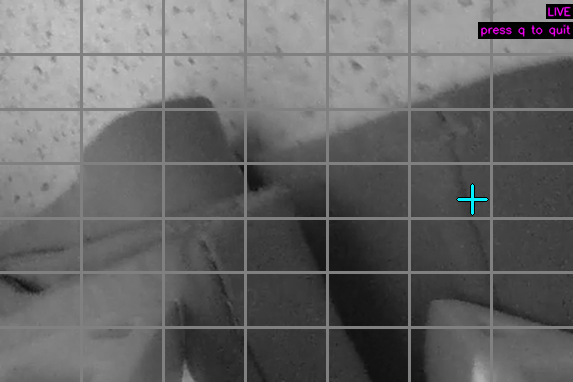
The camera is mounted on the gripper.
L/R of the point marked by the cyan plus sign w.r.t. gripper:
right
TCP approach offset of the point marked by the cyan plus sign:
0.9cm
